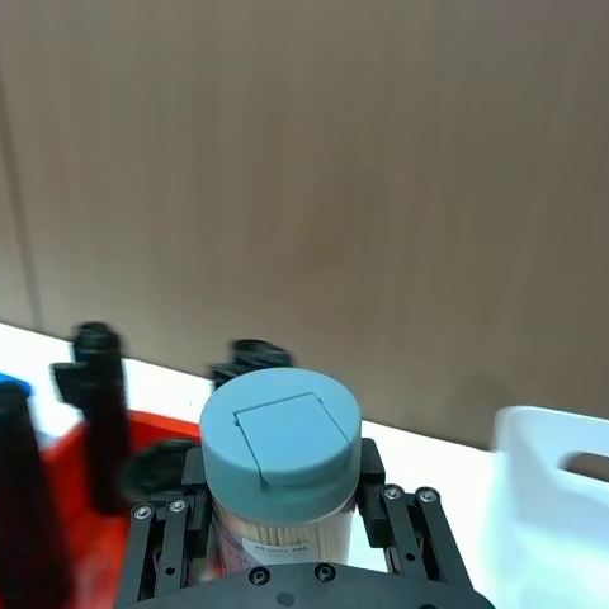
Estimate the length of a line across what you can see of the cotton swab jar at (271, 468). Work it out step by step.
Physical span ≈ 4.1 cm
Opposite edges: (206, 474), (359, 461)
Apparent span = √((359 − 206)² + (474 − 461)²) = 154 px
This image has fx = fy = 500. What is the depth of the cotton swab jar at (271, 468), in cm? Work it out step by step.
Distance from the camera = focal length × physical span / apparent span = 500 × 4.1 / 154 = 13.3 cm
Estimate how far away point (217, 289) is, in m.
0.546
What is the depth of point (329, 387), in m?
0.144
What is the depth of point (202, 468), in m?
0.146
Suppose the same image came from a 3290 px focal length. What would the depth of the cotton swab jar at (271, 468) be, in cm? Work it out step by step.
Distance from the camera = focal length × physical span / apparent span = 3290 × 4.1 / 154 = 87.6 cm
